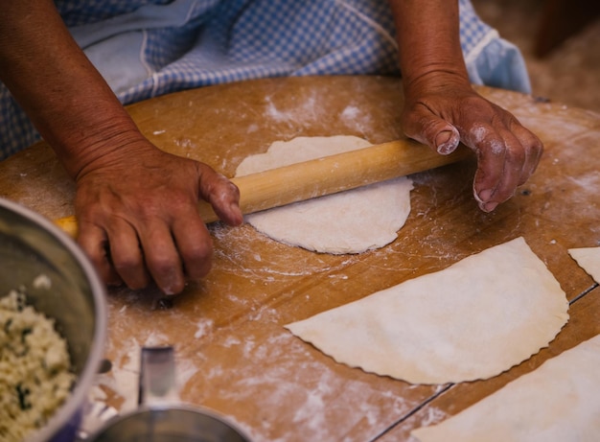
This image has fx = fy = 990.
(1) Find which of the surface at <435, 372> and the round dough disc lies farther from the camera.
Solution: The round dough disc lies farther out.
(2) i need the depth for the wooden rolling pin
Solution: I'd estimate 68cm.
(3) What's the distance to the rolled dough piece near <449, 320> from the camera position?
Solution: The camera is 61cm from the rolled dough piece near <449, 320>.
